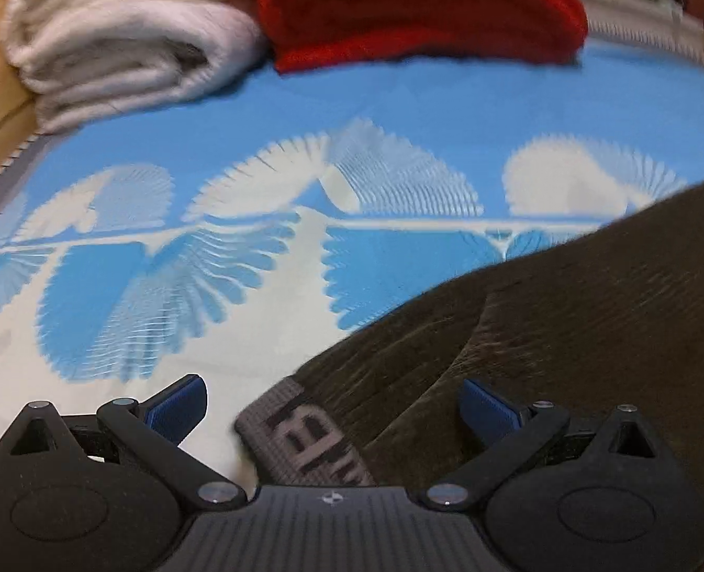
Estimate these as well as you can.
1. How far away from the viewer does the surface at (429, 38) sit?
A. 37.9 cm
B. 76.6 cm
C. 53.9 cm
C
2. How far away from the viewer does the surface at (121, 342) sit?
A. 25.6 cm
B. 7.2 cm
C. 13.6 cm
A
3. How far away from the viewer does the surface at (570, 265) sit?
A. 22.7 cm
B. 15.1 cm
A
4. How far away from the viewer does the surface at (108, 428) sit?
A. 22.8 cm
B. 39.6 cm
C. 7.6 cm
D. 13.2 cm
C
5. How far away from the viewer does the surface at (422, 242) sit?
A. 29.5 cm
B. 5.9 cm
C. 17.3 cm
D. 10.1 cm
A
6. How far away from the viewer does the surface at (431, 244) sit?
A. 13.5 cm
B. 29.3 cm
B
